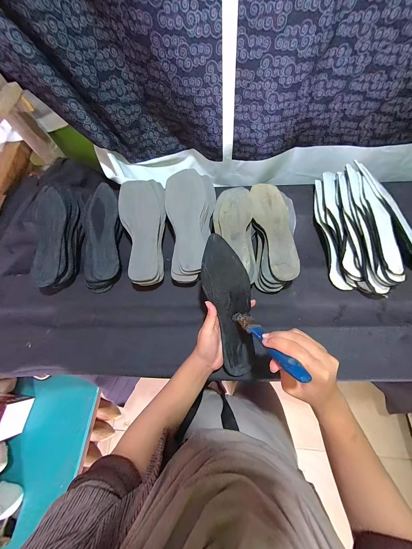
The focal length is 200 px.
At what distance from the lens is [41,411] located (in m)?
0.614

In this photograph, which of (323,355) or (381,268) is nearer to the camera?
(323,355)

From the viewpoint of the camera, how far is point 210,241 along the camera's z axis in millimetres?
328

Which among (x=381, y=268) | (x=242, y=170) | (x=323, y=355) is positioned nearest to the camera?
(x=323, y=355)

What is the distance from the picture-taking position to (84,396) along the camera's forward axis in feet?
2.061

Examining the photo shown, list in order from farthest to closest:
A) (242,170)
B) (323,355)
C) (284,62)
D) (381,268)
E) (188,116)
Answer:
(242,170) > (188,116) > (284,62) > (381,268) > (323,355)

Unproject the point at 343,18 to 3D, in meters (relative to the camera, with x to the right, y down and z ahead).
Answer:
(0.275, -0.512, 0.403)

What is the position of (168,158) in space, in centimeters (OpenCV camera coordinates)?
(-12.4, -39.1, 67.7)

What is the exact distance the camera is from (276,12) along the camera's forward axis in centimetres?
37.5

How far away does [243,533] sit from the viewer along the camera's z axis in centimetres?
17.9

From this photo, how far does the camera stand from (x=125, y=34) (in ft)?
1.389

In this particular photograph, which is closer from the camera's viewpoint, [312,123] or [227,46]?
[227,46]

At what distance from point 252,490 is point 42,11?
81.4cm

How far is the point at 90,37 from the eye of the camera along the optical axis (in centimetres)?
43.4

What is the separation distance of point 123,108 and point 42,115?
10.38 inches

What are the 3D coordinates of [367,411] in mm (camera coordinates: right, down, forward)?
(907, 769, 1134)

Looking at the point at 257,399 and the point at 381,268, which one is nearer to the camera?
the point at 381,268

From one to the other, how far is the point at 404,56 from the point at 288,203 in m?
0.403

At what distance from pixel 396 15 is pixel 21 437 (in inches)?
53.59

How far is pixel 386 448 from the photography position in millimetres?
1050

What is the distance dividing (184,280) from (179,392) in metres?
0.206

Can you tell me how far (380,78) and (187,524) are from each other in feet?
2.888

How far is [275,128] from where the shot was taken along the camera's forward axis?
0.555 m
